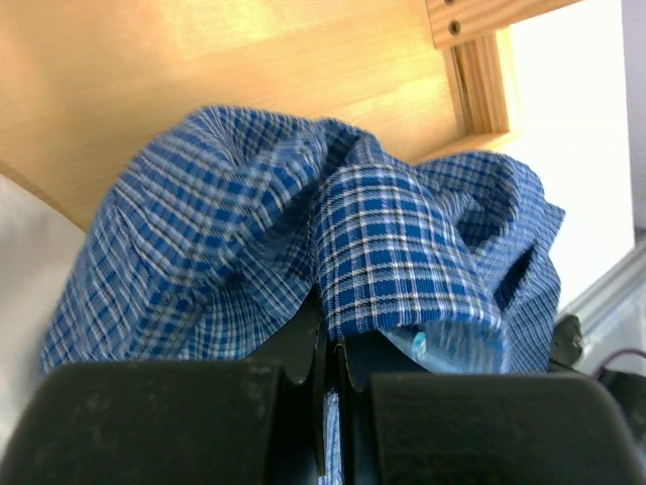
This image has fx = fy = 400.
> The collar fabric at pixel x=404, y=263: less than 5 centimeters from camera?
No
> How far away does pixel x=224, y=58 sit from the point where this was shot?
25.1 centimeters
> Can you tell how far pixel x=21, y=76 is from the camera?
20.5 centimeters
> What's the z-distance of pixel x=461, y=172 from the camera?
26.2 centimeters
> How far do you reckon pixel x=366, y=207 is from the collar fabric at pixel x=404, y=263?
2.0 centimeters
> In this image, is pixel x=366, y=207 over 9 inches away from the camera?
No
